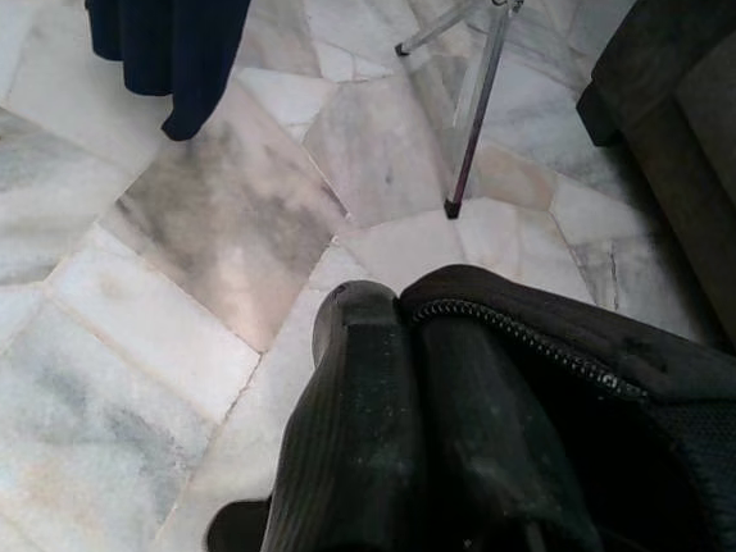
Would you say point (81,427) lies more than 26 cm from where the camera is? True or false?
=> True.
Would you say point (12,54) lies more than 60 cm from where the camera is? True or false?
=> True.
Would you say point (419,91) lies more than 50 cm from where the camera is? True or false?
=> True.
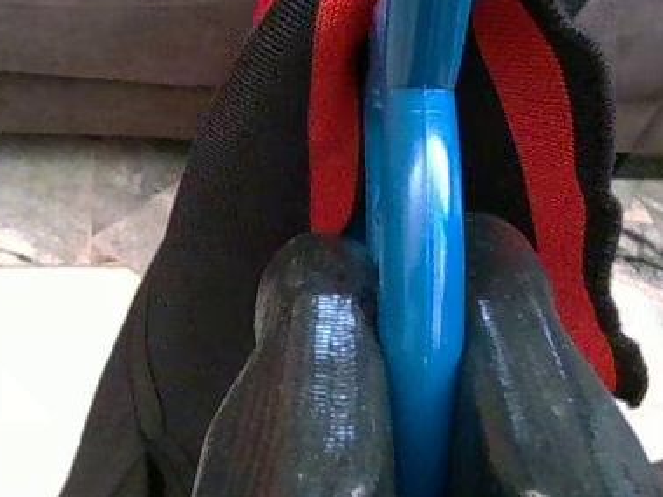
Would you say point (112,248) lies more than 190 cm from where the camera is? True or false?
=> False.
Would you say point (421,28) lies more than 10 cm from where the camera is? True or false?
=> False.
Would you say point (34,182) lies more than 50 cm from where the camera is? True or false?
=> True.
